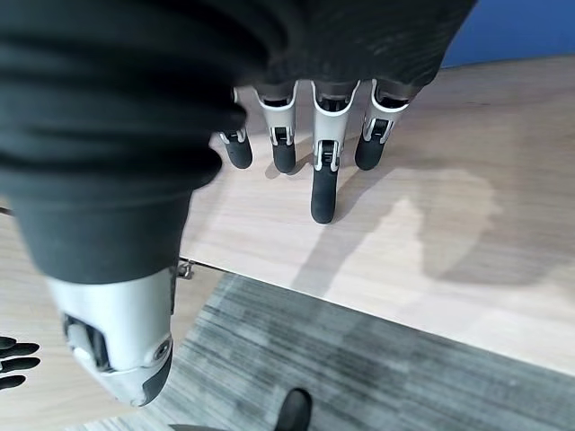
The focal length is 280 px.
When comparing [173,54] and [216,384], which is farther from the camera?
[216,384]

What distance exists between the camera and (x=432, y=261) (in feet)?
0.35

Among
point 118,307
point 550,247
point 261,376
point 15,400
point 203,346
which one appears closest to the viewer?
point 118,307

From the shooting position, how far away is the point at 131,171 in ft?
0.15

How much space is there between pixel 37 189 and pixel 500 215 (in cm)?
13.1

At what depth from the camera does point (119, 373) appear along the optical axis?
0.247 ft

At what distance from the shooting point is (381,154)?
0.13 m

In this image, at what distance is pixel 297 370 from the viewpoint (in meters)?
0.64

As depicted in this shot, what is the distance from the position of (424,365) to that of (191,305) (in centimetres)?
54.0

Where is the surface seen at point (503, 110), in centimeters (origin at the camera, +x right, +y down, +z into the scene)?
(9.1, -4.7, 11.3)

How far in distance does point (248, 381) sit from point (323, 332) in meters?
0.23

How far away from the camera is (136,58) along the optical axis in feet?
0.12

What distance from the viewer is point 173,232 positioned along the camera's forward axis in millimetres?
61

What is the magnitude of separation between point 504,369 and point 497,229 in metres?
0.53

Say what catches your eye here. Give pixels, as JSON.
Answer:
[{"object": "blue folder", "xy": [530, 30]}]

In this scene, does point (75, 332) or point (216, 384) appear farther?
point (216, 384)

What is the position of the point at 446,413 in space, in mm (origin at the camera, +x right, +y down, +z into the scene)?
(293, 319, 486)

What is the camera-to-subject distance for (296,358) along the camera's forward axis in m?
0.64
